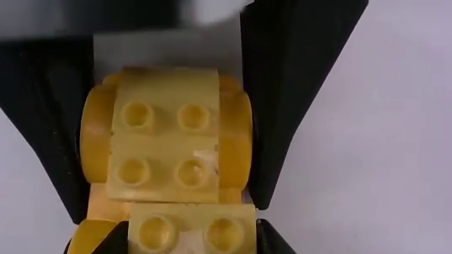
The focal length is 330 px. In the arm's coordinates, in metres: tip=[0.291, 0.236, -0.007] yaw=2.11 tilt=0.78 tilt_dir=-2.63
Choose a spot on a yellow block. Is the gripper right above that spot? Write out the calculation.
Yellow block: pixel (167, 114)
Spot straight below the gripper: (191, 239)
Error right in the image ≈ -0.007 m
Error up in the image ≈ 0.033 m
Image right, in the arm's axes = (cos(yaw), sin(yaw)) = (cos(2.11), sin(2.11)) = (-0.513, 0.858)
Image up, in the arm's axes = (-sin(yaw), cos(yaw)) = (-0.858, -0.513)
Move = error right × image right + error up × image up = -0.007 × (-0.513, 0.858) + 0.033 × (-0.858, -0.513) = (-0.025, -0.023) m
Target = tip + move = (0.291, 0.236) + (-0.025, -0.023) = (0.266, 0.213) m
Length of the move = √((-0.025)² + (-0.023)²) = 0.034 m
Lined up (within 0.02 m)? 0.034 ≥ 0.02, so no
